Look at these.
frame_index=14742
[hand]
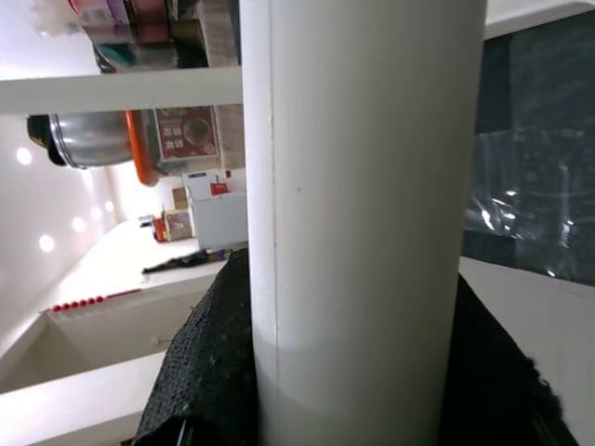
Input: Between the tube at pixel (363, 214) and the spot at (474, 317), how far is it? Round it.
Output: 0.03 metres.
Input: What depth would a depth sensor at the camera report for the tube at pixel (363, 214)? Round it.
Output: 0.05 metres.
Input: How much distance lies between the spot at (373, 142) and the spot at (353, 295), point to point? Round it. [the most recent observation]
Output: 0.02 metres.
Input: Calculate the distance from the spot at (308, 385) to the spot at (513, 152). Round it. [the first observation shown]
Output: 0.20 metres.
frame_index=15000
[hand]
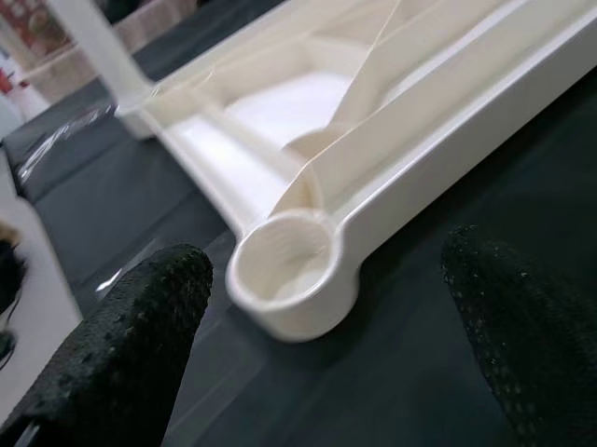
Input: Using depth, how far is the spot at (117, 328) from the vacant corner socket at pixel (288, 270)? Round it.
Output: 0.13 metres.
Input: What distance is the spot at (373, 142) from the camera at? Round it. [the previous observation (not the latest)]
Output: 0.05 metres.
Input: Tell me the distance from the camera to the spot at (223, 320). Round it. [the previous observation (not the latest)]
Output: 0.06 metres.
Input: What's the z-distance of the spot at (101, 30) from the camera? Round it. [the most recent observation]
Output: 0.37 metres.
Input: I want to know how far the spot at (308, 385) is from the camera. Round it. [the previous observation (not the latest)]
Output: 0.06 metres.
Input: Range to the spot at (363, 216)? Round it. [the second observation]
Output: 0.18 metres.
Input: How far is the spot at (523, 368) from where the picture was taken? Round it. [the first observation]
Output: 0.06 metres.
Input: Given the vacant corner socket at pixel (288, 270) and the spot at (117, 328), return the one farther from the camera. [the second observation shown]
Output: The vacant corner socket at pixel (288, 270).
